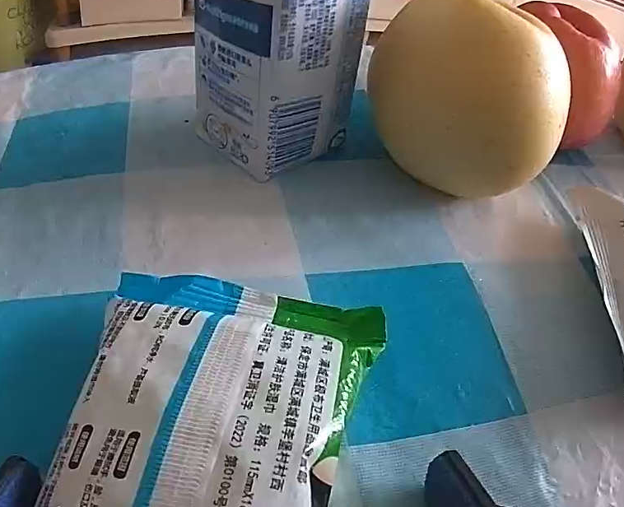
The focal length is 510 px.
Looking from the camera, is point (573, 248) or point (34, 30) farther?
point (34, 30)

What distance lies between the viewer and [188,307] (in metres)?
0.117

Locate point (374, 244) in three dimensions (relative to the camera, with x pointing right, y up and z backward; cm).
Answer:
(2.1, 0.3, -16.9)

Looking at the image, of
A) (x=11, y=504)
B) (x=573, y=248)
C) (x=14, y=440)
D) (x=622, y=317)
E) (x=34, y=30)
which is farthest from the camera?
(x=34, y=30)

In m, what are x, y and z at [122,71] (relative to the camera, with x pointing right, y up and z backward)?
(-0.093, 0.096, -0.236)

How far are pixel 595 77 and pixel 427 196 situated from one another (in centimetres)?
10.6

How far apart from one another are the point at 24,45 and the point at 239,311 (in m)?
1.312

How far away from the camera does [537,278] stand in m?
0.170

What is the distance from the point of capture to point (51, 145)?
0.190m

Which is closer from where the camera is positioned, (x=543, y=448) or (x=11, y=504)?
(x=11, y=504)

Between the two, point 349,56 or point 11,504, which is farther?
point 349,56

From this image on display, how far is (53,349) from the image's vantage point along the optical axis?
126mm

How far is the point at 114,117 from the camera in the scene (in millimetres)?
206

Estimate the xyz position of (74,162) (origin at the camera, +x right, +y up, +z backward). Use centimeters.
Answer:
(-9.2, 3.8, -18.2)

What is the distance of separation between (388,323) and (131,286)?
0.243ft

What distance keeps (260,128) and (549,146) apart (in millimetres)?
103

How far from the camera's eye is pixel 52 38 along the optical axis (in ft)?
3.410

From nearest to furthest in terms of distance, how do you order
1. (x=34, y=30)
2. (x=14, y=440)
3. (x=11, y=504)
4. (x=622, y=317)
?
(x=11, y=504)
(x=14, y=440)
(x=622, y=317)
(x=34, y=30)

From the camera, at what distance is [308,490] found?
8.6cm

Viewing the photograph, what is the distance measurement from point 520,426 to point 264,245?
0.096 m

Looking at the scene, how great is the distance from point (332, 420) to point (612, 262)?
128 mm

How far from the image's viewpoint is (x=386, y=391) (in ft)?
0.432

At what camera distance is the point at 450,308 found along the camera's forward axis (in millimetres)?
155
